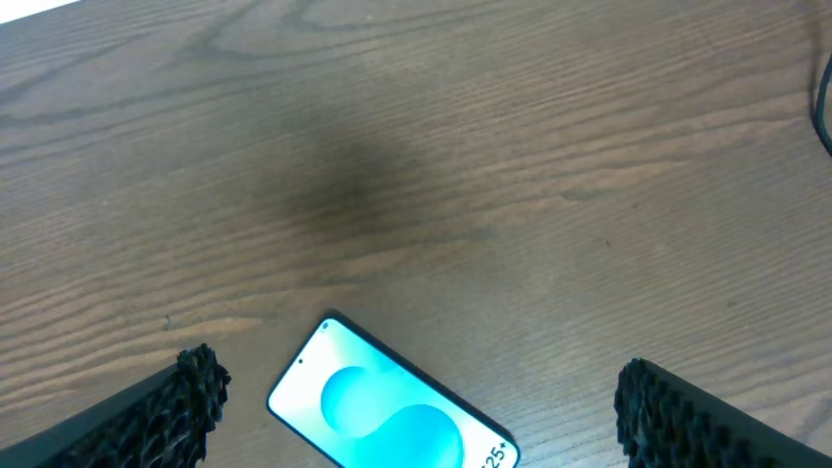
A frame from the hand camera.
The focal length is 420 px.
If we only count the gripper's forward direction, how far is the phone from the fingertips in mm? Digits only.

129

Compared with the jaws, is the phone on the left or the right?

left

